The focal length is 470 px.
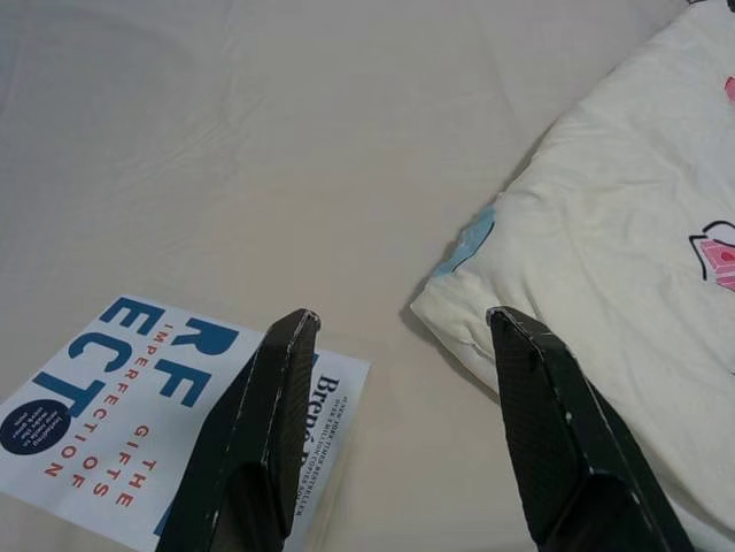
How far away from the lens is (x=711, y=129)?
1.271ft

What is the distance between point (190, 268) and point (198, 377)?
3.90 inches

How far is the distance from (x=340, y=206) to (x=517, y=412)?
31.3 centimetres

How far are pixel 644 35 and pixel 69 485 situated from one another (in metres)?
0.626

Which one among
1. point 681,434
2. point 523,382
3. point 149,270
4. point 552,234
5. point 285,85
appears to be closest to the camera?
point 523,382

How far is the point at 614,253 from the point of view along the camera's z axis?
1.011 ft

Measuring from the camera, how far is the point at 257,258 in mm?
365

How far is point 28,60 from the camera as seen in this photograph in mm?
522

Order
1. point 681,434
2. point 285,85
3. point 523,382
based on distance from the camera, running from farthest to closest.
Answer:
point 285,85
point 681,434
point 523,382

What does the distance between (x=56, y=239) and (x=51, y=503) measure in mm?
234

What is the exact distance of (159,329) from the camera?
12.76 inches

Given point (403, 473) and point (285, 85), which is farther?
point (285, 85)

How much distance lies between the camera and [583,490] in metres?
0.067

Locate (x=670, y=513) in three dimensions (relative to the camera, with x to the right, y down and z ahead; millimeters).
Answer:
(39, 32, 63)

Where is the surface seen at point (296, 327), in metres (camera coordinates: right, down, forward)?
(-0.016, 0.010, 0.096)

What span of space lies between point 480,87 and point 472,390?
30.3 cm

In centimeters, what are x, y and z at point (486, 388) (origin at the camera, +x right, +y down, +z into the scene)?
(7.4, 7.4, 31.1)

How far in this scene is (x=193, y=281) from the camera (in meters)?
0.355

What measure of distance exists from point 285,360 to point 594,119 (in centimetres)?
38.4

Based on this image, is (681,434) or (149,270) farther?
(149,270)

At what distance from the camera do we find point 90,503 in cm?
25.2

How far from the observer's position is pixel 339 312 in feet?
1.113

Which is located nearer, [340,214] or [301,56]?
[340,214]
